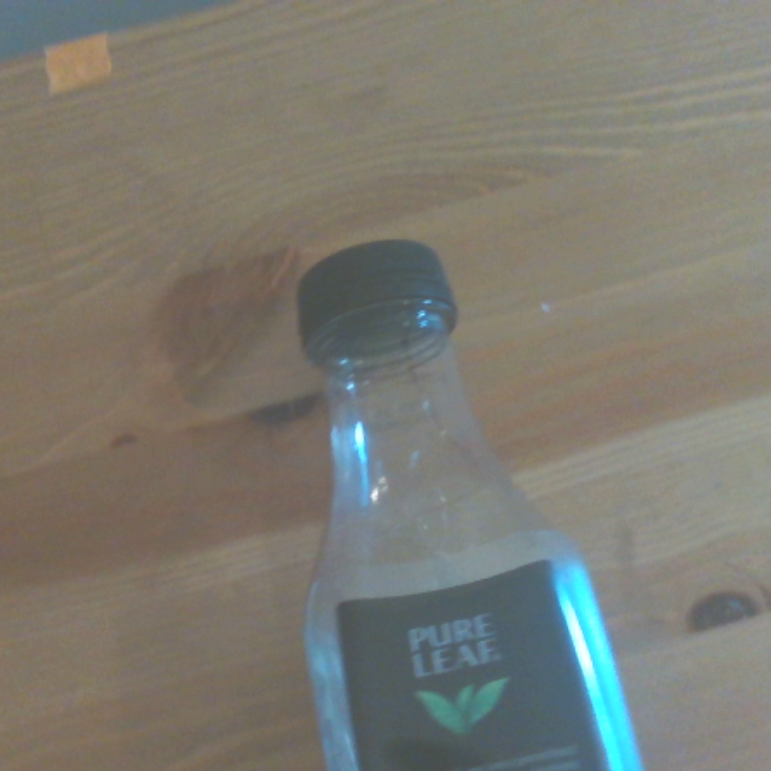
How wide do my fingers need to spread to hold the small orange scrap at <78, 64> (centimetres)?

It measures about 2.2 centimetres.

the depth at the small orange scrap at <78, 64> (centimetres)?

Close to 34.0 centimetres.

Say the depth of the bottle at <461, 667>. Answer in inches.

Close to 8.1 inches.

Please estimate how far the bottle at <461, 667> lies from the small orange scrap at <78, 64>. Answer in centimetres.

The distance is about 23.7 centimetres.

